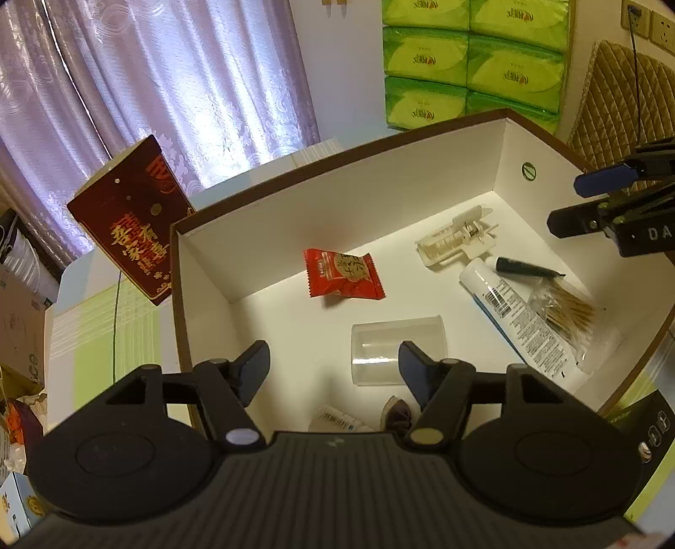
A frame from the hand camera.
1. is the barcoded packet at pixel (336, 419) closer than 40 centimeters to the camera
Yes.
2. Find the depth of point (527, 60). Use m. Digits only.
0.271
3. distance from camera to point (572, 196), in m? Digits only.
0.231
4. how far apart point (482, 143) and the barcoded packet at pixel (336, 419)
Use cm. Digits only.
29.0
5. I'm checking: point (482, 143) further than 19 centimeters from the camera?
Yes.
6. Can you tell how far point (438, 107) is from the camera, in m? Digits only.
0.392
